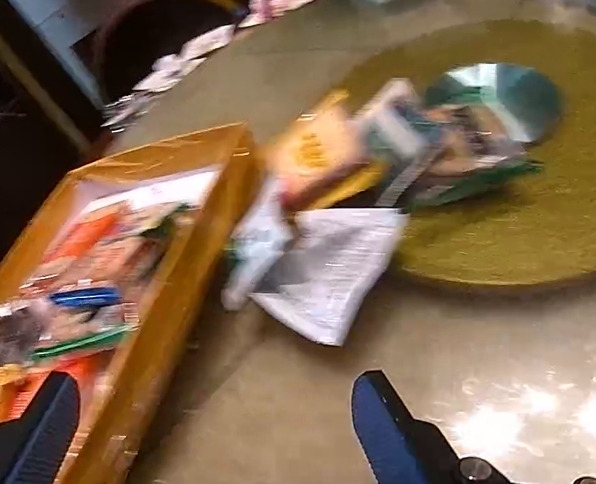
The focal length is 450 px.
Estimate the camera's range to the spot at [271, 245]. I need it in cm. 23.4 cm.
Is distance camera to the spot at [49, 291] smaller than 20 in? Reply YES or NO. YES
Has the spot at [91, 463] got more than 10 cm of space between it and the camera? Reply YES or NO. YES
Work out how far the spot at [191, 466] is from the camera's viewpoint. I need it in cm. About 23.8 cm from the camera.
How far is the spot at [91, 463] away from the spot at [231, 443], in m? Around 0.085 m.
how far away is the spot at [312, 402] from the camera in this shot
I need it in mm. 243 mm, roughly.
